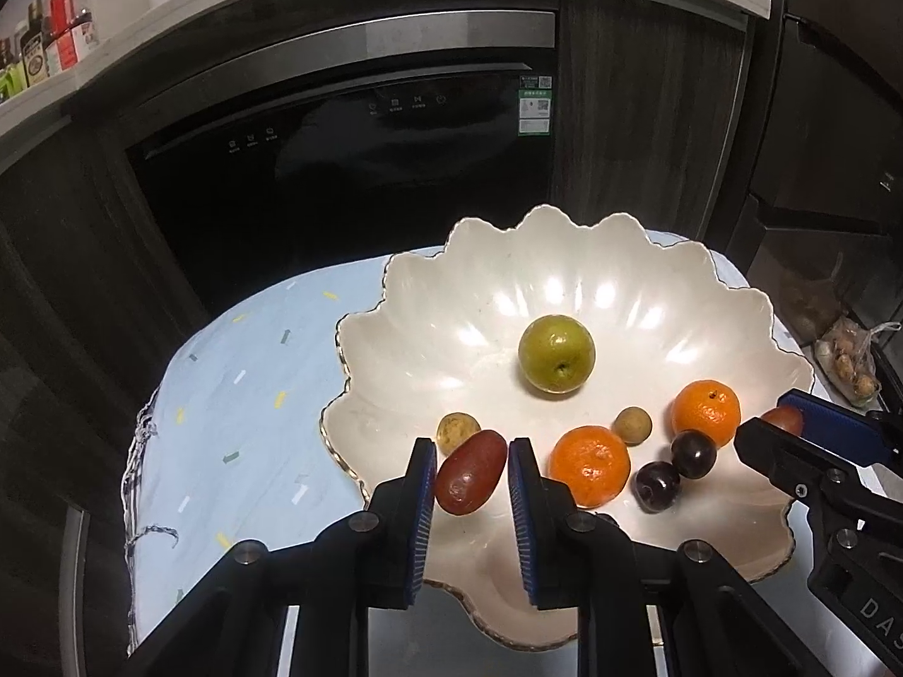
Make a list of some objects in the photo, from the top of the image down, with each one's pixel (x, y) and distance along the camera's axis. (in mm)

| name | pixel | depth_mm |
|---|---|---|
| white scalloped bowl | [442, 337] | 260 |
| green round fruit | [556, 353] | 221 |
| dark cherry | [694, 453] | 179 |
| dark cherry | [656, 485] | 183 |

